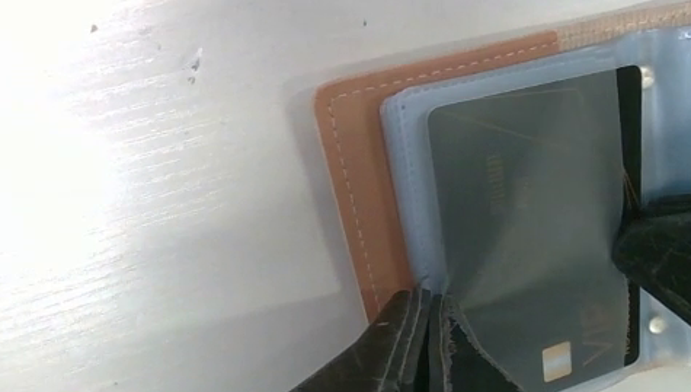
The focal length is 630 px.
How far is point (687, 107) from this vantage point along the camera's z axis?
148 millimetres

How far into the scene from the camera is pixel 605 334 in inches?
6.44

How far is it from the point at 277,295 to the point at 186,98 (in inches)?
1.91

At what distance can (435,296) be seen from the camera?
136 mm

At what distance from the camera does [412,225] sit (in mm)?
145

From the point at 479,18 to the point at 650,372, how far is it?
120 millimetres

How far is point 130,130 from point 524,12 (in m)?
0.089

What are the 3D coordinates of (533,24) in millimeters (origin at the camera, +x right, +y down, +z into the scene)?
(44, -40, 144)

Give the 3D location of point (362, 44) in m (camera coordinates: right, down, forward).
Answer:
(0.004, -0.032, 0.139)

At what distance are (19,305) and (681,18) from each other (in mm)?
166

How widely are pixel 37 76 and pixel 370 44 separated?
0.065m

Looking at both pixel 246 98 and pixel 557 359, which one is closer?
pixel 246 98

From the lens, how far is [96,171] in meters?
0.139

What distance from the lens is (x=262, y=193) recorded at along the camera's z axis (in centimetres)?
14.5

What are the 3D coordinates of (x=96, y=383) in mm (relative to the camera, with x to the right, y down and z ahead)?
(-56, 43, 152)

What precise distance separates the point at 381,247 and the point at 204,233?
40 mm

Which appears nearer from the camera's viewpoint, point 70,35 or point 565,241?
point 70,35

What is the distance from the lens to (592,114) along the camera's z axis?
0.477ft

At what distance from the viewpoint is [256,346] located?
0.511ft

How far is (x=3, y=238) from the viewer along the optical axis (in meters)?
0.140

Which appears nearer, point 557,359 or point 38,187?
point 38,187
